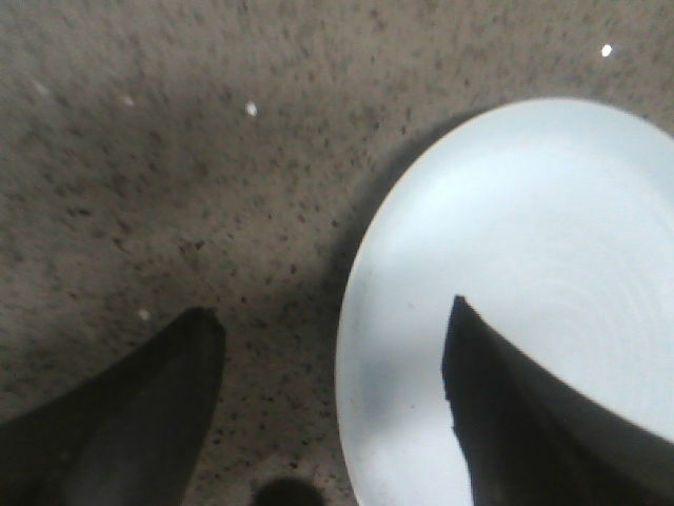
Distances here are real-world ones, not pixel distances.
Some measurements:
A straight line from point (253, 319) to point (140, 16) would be 4 inches long.
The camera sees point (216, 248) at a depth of 6 inches.
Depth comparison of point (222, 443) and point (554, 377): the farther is point (222, 443).
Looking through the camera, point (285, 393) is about 6 inches away.
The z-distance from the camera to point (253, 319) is 6 inches.
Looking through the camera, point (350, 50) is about 7 inches away.
